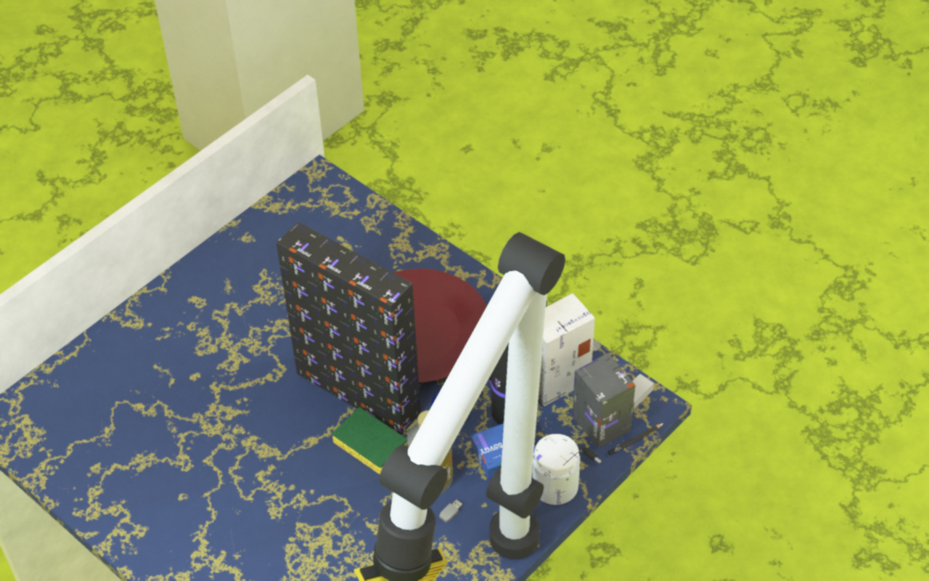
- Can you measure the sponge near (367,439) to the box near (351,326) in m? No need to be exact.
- 0.2 meters.
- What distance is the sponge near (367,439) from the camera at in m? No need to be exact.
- 2.5 meters.
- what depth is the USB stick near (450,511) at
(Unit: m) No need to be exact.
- 2.5 meters.
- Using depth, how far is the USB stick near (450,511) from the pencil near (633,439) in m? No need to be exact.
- 0.3 meters.
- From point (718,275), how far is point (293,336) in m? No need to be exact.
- 1.5 meters.
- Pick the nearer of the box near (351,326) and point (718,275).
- The box near (351,326).
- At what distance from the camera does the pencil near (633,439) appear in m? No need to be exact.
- 2.6 meters.
